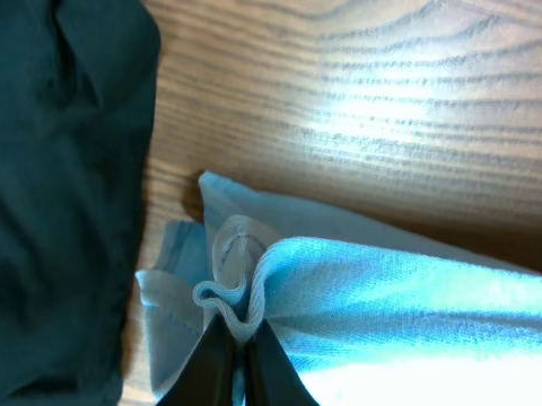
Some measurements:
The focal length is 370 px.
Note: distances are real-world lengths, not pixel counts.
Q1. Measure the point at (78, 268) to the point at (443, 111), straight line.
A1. About 22.2 centimeters.

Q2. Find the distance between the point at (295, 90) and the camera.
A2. About 20.4 centimeters.

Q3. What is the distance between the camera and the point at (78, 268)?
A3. About 20.1 centimeters.

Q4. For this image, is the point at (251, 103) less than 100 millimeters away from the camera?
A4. No.

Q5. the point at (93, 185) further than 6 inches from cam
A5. Yes.

